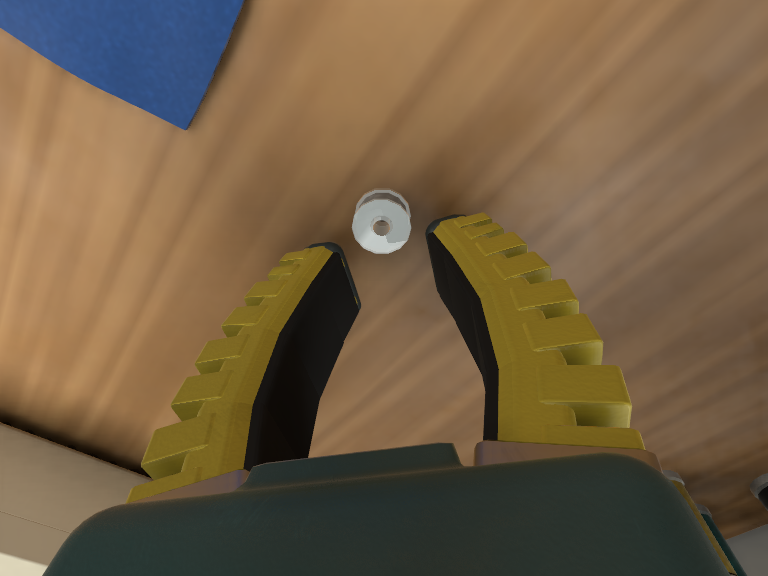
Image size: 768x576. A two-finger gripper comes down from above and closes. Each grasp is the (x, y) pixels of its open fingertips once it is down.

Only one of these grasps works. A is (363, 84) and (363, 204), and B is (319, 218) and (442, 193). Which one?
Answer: B

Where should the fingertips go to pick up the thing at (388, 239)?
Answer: [[322, 211], [440, 223]]

